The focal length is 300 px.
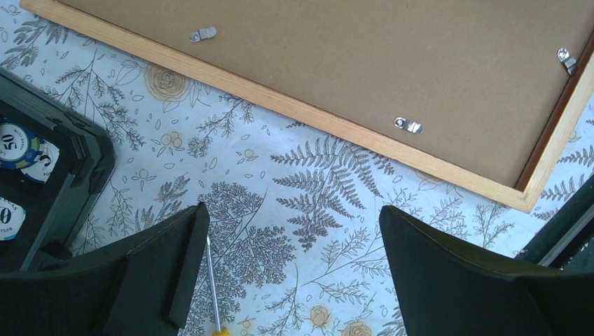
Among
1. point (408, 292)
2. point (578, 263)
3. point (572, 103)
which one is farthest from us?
point (578, 263)

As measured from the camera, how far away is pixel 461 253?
3.34 inches

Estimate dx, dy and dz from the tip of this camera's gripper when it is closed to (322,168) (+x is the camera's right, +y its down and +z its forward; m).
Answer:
(0.023, -0.021, 0.109)

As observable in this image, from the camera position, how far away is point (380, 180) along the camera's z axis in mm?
259

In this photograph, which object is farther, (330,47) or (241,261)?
(241,261)

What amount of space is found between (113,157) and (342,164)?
18.9 cm

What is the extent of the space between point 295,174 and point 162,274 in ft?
0.55

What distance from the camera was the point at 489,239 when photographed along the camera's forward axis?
0.26 m

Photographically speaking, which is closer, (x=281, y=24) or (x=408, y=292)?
(x=408, y=292)

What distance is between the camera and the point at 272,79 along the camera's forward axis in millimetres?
242

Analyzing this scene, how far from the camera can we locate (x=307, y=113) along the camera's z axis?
0.24 meters

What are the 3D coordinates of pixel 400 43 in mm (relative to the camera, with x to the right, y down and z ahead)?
(81, -102, 238)

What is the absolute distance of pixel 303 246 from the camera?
0.875 feet

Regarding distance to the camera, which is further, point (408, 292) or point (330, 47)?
point (330, 47)

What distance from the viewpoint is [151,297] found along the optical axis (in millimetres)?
92

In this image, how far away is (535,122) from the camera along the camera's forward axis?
244 mm

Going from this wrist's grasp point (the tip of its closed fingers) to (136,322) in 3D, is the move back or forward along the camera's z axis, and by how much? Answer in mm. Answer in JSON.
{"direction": "back", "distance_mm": 66}

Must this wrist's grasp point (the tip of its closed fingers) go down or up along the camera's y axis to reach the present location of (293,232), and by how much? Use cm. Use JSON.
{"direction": "down", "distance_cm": 3.5}

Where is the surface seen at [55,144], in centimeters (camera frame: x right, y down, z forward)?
(-17.0, -1.9, 20.9)

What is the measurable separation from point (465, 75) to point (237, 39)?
0.607 feet

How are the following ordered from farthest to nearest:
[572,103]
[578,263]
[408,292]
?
[578,263] → [572,103] → [408,292]

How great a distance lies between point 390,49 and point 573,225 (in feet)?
0.73

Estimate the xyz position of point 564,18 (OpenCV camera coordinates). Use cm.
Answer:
(21.3, -12.3, 24.0)

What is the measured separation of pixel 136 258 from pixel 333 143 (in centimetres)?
19.4

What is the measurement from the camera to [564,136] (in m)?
0.24

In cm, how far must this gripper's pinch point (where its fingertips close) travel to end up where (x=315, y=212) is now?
11.6

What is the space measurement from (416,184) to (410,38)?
11.9 centimetres
